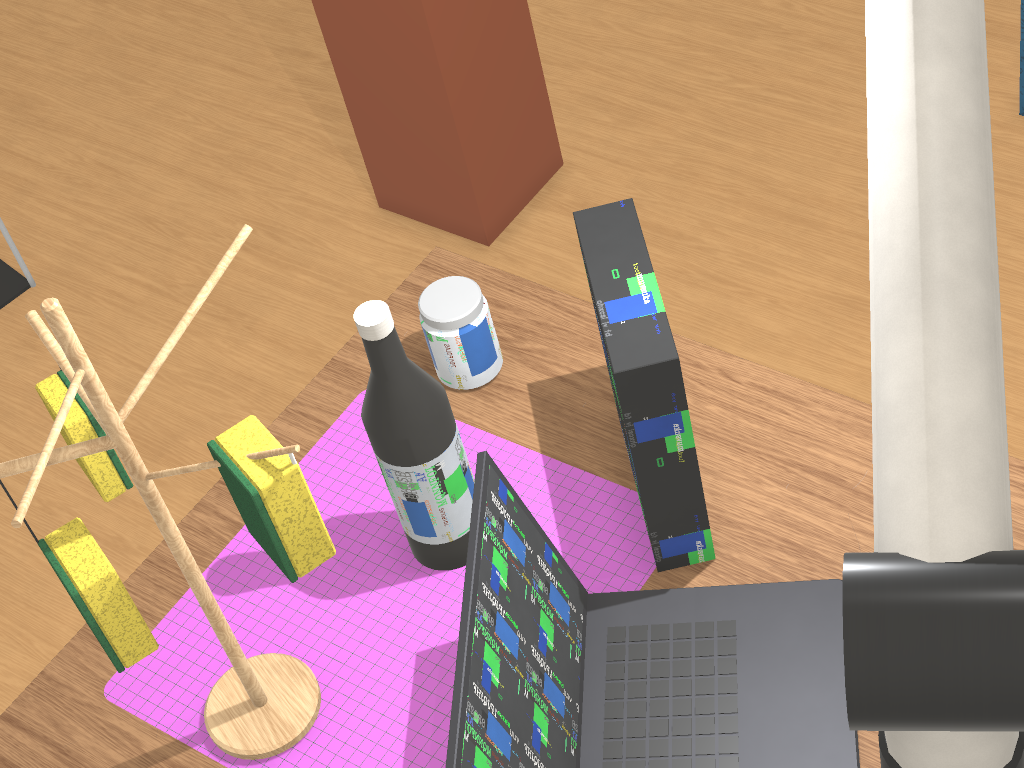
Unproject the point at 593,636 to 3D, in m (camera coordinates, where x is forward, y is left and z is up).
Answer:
(1.582, -0.071, -0.219)

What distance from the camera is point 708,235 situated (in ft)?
10.309

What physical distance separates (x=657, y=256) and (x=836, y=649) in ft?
5.459

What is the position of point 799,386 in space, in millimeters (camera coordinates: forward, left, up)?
(1746, -275, -2)

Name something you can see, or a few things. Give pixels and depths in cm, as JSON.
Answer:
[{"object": "jar", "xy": [460, 332], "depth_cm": 176.3}]

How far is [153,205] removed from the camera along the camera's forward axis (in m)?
3.490

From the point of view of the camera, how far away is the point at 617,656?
1.562m

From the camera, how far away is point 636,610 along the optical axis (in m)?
1.592

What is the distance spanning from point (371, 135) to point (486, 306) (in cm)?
147.8

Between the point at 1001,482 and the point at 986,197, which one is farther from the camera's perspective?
the point at 986,197

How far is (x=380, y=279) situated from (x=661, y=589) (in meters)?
1.703

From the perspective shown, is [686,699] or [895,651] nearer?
[895,651]

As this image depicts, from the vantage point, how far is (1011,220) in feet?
9.934

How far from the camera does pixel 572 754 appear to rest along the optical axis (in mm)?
1489

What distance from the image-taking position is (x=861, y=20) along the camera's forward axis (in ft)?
11.345

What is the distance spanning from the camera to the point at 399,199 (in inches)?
129.61

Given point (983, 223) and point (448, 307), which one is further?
point (448, 307)

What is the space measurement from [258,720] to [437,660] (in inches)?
6.45
